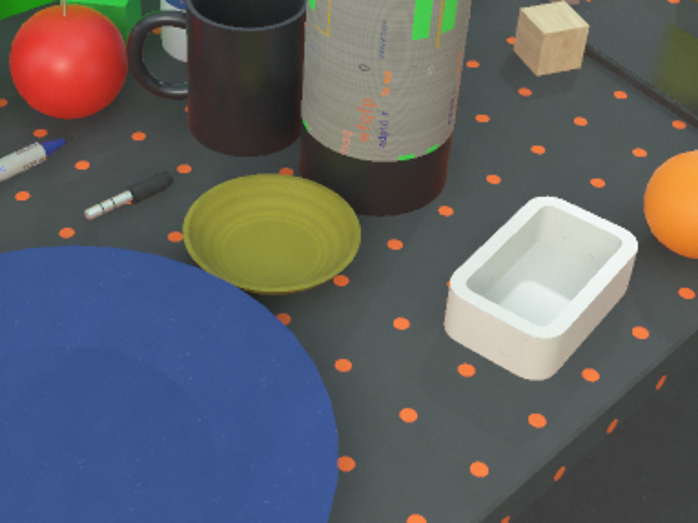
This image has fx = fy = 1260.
### Is the plate located at 42,480 farther from the camera than point 123,61?
No.

### Is the camera closer to point 102,416 than to point 336,161?
Yes.

### If I'm looking through this camera, how far away is point 378,205?
That's 72.1 cm.

### What's the range from the camera to point 190,195?
About 72.9 cm.

### What's the spatial distance between point 336,161 and the plate located at 42,480?
It's about 24.5 cm.

### Can you tell how far point 445,71 is from the camera?
67.5 cm, roughly.

### How far off is point 102,416 from point 190,195?
Around 17.3 cm, point to point.

